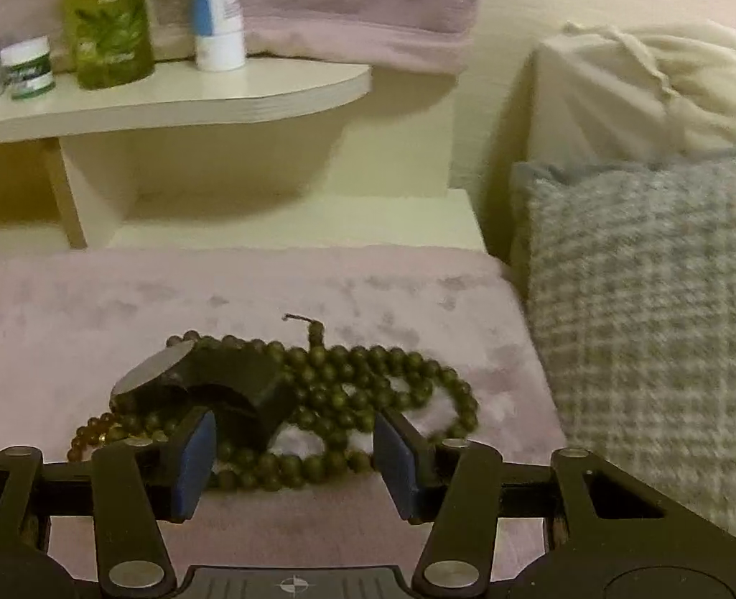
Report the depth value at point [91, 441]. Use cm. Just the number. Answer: 18.4
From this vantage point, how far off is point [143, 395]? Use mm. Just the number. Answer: 176
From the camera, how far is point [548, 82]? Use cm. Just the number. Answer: 30.8
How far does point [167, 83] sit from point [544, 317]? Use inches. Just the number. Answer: 8.7
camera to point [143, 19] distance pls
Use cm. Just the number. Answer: 24.3
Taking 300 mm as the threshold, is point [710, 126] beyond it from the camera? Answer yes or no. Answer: no
